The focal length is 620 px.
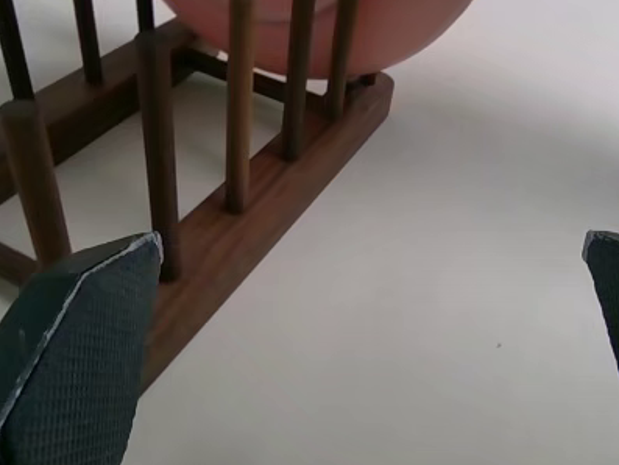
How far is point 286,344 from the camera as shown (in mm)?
197

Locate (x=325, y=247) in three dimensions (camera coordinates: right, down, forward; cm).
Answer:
(0.6, 0.5, 23.1)

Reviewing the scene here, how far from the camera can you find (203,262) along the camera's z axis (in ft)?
0.64

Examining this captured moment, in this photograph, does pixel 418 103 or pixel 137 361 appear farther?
pixel 418 103

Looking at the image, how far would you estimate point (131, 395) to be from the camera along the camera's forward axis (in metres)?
0.09

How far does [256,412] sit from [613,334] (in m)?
0.11

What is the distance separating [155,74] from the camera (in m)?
0.14

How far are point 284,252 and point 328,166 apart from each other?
46 millimetres

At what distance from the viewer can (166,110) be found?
0.491 feet

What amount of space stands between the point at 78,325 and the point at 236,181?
5.28 inches

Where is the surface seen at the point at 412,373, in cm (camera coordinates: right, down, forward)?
(3.2, 4.4, 19.3)

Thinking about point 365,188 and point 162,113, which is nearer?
point 162,113

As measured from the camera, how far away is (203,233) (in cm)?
20.4

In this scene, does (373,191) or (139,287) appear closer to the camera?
(139,287)

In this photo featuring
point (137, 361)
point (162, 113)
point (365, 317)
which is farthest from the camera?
point (365, 317)

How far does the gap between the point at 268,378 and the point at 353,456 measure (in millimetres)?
34

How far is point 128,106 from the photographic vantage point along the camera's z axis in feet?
0.91

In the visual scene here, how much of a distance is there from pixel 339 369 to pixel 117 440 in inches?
4.55

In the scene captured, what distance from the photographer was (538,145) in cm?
29.4

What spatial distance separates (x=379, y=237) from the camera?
237mm

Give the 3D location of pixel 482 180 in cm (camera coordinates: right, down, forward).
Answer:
(7.6, -2.3, 27.0)

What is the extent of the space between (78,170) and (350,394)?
14.1 cm

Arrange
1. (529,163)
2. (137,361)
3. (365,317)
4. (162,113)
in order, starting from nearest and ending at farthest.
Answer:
(137,361) < (162,113) < (365,317) < (529,163)
